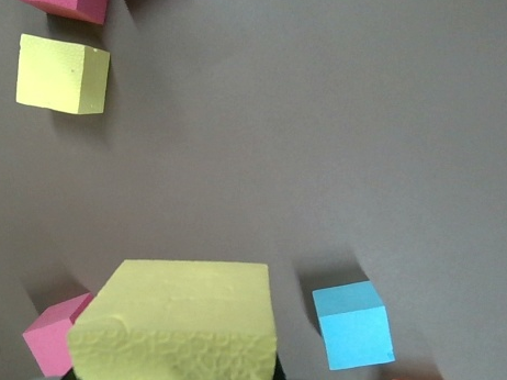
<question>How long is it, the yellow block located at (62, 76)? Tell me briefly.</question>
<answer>Roughly 0.079m.</answer>
